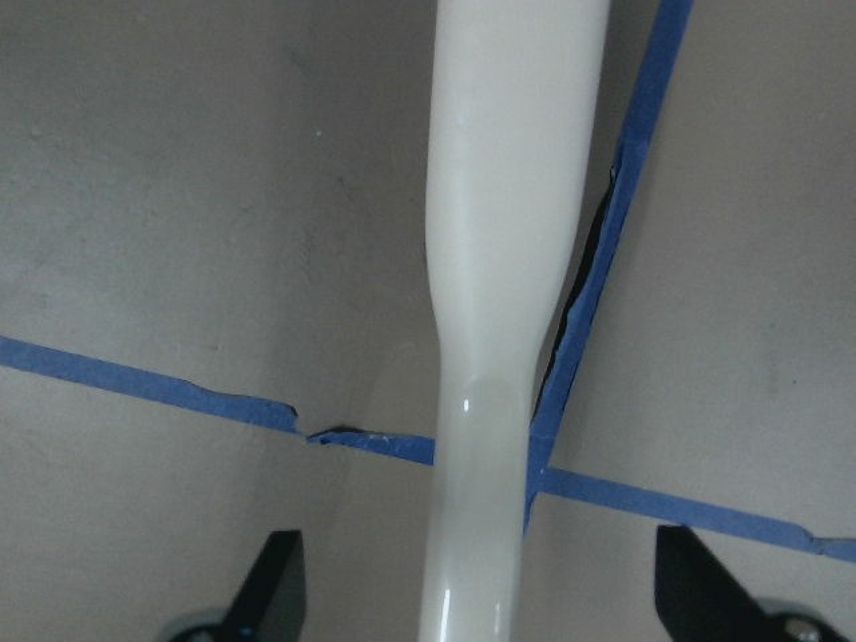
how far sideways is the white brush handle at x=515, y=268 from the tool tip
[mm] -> right: 8 millimetres
